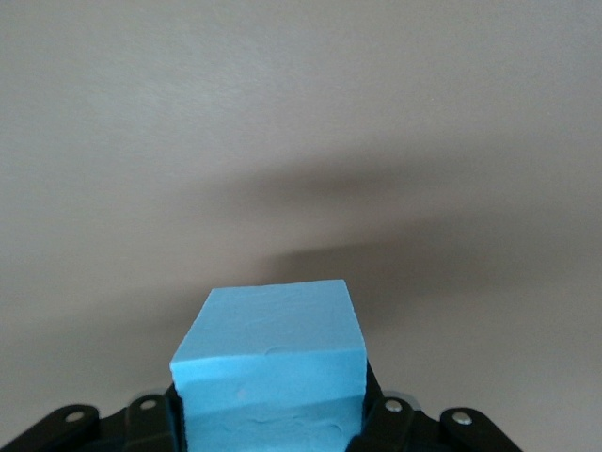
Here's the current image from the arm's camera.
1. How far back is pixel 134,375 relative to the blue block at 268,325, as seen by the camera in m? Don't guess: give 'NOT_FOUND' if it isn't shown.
0.156 meters
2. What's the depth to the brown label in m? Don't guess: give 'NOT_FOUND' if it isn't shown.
NOT_FOUND
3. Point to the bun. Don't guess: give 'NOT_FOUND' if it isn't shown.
NOT_FOUND
